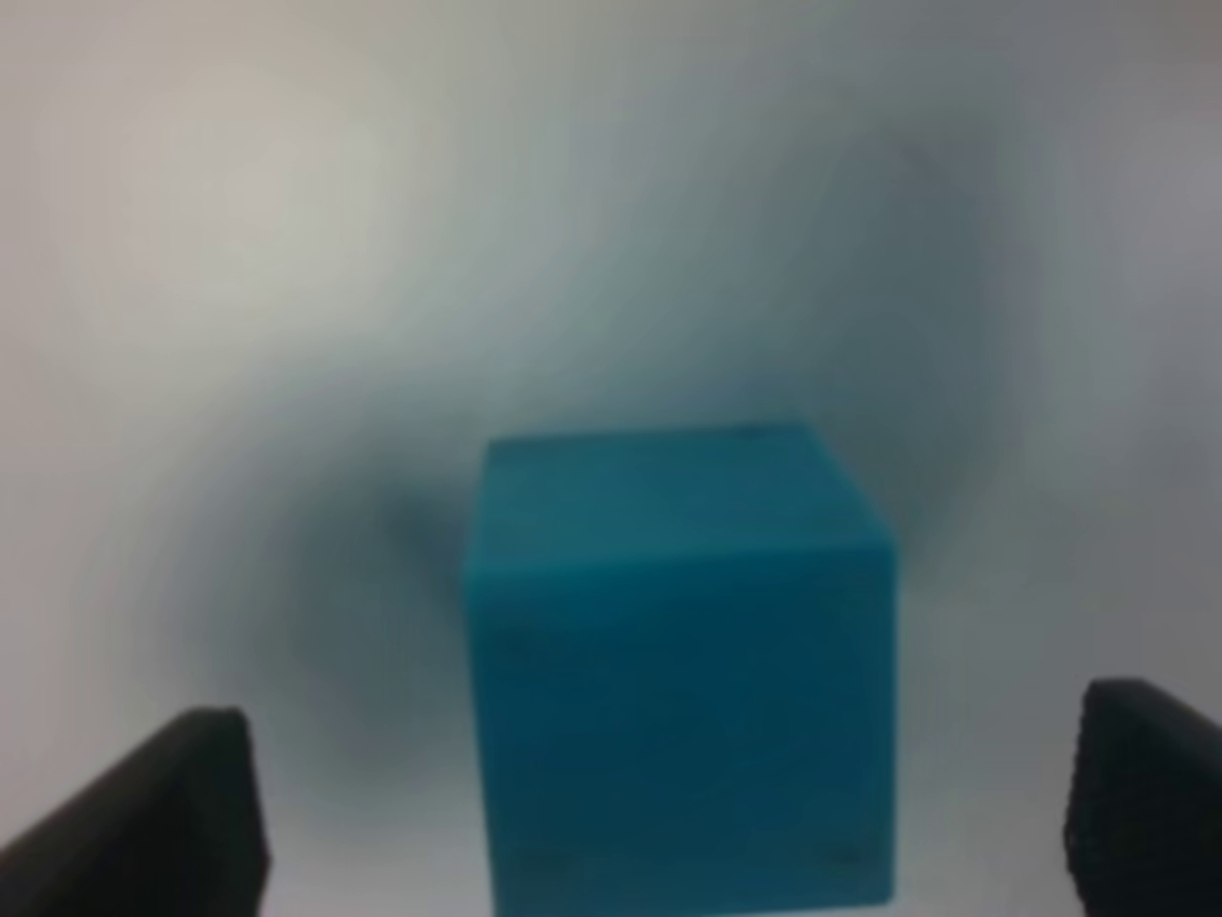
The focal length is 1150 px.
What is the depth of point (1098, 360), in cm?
14.2
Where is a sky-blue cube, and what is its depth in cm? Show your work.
Pixel: (680, 669)
Endpoints: (472, 671), (894, 671)
Size in the image = 894 - 472 = 422 px
Actual size: about 3.9 cm
Depth = focal length * actual size / size in the image = 1150 * 3.9 / 422 = 10.6 cm
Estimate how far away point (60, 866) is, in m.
0.087
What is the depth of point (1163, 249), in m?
0.139
